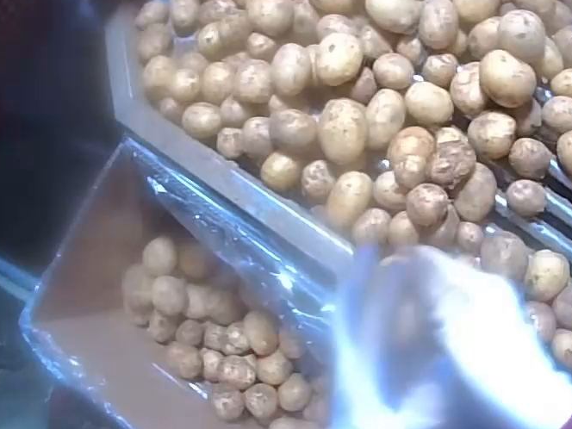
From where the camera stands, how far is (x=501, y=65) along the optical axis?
41.6cm

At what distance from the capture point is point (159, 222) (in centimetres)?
74.2

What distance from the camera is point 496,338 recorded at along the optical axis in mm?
297

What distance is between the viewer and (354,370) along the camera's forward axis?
33.6 cm

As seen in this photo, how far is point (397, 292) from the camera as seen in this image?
0.330 meters

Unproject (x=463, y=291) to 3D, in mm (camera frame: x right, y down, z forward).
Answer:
(111, 48, 318)

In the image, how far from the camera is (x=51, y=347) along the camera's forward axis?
0.565 metres

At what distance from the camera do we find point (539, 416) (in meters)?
0.269

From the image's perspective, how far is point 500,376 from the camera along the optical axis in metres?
0.284

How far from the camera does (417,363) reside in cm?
32.1
